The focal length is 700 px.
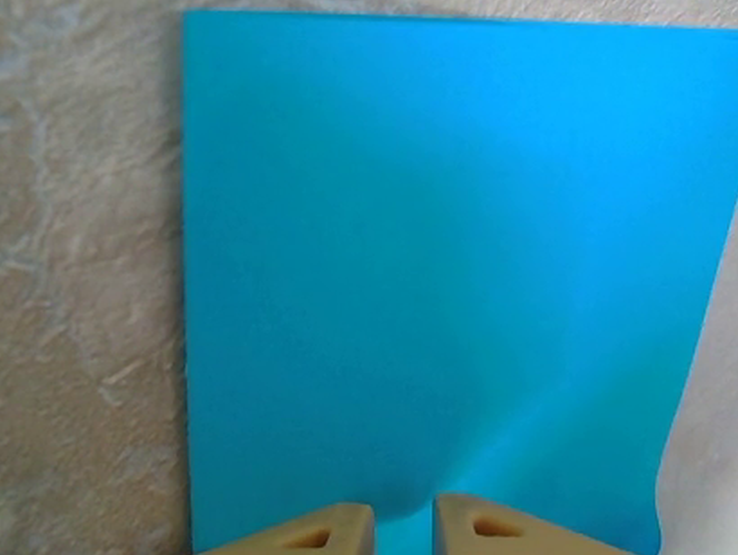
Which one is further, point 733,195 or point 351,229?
point 733,195

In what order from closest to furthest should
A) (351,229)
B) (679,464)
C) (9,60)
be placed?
(9,60) < (351,229) < (679,464)

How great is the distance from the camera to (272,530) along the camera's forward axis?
0.081m

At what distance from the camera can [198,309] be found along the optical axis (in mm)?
67

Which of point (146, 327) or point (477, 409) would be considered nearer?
point (146, 327)

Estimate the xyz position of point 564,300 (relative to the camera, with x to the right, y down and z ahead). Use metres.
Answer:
(0.028, 0.003, 0.099)

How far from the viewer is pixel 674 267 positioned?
0.113 meters

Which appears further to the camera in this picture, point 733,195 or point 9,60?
point 733,195

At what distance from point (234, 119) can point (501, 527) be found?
54 millimetres

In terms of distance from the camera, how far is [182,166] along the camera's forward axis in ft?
0.201

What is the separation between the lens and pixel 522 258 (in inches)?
3.54

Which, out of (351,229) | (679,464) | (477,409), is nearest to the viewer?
(351,229)

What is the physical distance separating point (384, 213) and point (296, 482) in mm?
33

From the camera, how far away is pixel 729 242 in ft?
0.409

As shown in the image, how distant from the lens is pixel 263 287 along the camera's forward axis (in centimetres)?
7.0

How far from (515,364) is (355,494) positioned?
0.028 meters

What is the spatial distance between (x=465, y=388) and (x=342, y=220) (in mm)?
33

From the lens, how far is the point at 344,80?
6.6cm

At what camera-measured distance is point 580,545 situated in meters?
0.075

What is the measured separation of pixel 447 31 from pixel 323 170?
19 millimetres

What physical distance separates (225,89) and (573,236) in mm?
54

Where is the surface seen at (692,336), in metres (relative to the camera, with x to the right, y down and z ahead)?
(0.059, 0.011, 0.125)

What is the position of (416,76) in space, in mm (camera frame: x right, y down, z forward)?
(5, -20, 71)
